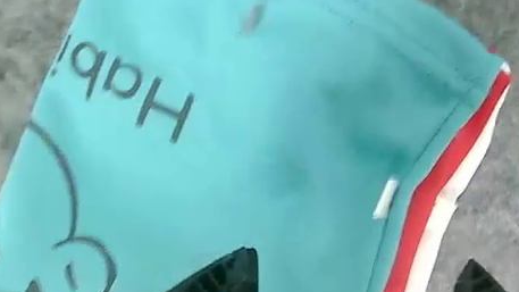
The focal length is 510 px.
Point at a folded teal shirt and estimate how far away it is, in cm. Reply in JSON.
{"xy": [240, 111], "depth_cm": 19.0}
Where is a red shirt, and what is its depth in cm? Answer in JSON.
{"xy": [454, 165], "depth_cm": 19.8}
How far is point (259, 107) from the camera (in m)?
0.190
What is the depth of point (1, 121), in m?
0.216
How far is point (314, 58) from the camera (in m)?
0.188
